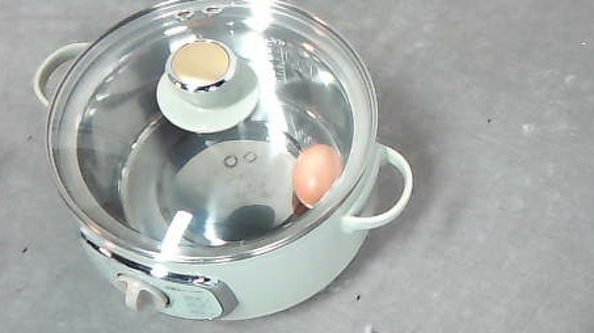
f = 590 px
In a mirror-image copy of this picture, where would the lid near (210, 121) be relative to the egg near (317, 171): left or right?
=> Right
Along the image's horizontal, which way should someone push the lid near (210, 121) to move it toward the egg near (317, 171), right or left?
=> Right
